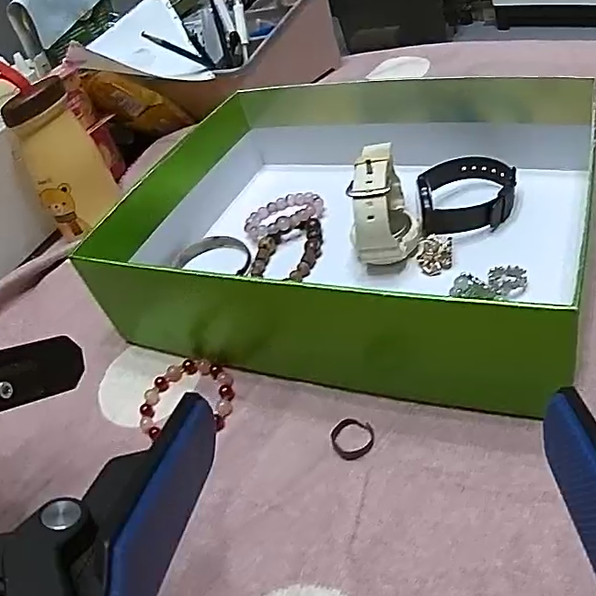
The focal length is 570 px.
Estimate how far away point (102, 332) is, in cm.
35.7
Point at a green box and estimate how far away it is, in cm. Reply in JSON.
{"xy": [439, 350], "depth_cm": 23.3}
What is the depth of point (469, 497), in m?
0.223
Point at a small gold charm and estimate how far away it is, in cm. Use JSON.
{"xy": [434, 255], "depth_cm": 33.2}
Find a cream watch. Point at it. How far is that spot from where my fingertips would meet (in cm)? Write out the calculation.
Where the fingertips would meet: pixel (387, 409), depth: about 12.9 cm
Cream watch: pixel (383, 234), depth: about 31.7 cm
Ahead = object depth - fingertip depth = 31.7 - 12.9 = 18.8 cm
Right of the fingertips: about -0.1 cm
Down from the fingertips: about -4.7 cm
Total distance = sqrt(ahead^2 + right^2 + down^2) = sqrt(18.8^2 + (-0.1)^2 + (-4.7)^2) = 19.4 cm
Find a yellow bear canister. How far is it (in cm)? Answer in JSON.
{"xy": [76, 189], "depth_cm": 43.7}
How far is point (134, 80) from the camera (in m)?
0.519
